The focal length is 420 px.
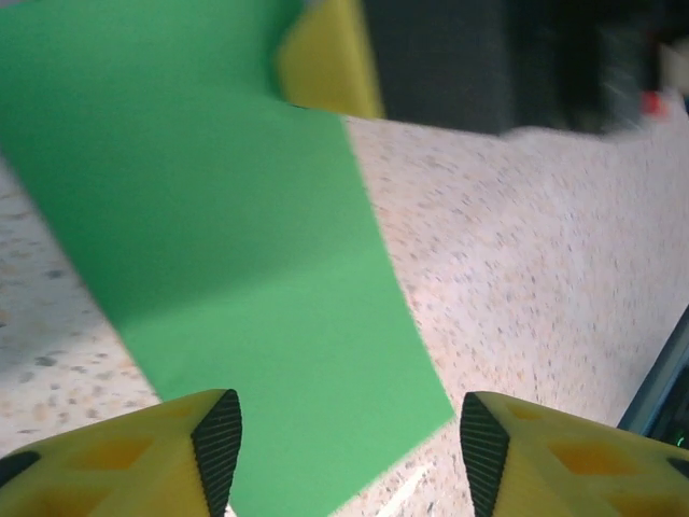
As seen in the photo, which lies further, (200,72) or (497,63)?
(200,72)

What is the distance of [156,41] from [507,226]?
0.21 meters

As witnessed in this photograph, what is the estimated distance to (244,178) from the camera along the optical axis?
6.43 inches

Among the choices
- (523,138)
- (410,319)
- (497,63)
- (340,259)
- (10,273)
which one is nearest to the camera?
(497,63)

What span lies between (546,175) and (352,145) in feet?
0.53

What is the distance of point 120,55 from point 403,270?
145mm

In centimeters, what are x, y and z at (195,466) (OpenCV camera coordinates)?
(-2.6, 3.7, 7.4)

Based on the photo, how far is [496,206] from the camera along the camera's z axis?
0.25 metres

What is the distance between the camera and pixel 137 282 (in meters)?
0.14

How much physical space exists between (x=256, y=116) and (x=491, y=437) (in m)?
0.14

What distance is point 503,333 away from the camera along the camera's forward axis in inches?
9.84

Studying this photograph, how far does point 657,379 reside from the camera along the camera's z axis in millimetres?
366

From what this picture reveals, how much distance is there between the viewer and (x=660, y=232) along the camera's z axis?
38.9cm

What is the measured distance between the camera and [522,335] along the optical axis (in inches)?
10.27

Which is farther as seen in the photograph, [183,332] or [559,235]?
[559,235]

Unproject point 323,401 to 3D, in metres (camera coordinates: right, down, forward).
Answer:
(-0.009, 0.061, 0.179)

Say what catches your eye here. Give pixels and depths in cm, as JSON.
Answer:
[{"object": "paper", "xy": [236, 247], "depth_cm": 16.0}]

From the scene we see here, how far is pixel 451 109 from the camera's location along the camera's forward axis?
0.338ft
